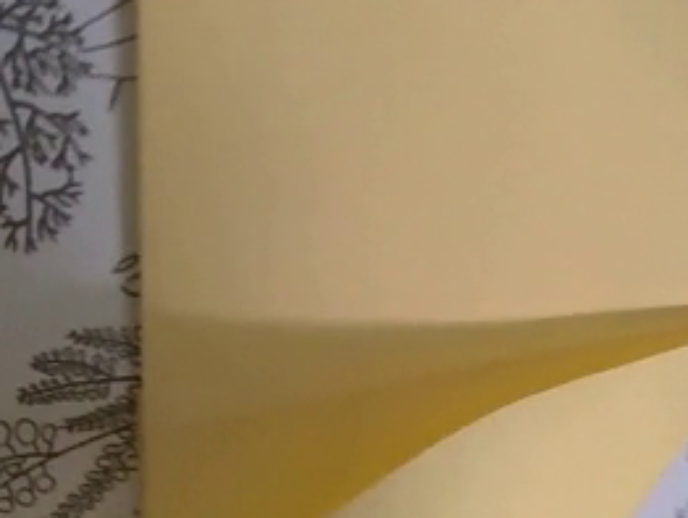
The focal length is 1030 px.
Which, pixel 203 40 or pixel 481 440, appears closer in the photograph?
pixel 203 40

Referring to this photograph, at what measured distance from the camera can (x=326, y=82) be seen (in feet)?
0.357

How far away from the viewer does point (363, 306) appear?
0.382ft

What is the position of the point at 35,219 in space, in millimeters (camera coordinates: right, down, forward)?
(-29, -4, 96)

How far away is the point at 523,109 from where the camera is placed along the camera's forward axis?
12.3 cm

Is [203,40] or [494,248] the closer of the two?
[203,40]

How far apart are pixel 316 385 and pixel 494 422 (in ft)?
0.091

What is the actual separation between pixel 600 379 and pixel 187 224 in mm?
65

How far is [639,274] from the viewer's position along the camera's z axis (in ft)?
0.455

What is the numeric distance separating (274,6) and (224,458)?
48 mm

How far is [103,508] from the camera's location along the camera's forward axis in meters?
0.105

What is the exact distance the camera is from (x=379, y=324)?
11.8cm

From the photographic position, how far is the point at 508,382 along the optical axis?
0.130 m

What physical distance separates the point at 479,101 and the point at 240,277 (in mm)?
35

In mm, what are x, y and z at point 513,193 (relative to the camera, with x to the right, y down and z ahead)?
(20, -8, 125)

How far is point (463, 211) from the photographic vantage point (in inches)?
4.78

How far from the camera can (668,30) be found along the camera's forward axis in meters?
0.132

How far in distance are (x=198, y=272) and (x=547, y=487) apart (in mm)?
61

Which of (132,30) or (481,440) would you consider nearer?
(132,30)

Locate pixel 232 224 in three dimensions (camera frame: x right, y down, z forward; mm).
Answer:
(-12, -3, 106)

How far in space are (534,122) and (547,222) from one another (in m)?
0.013
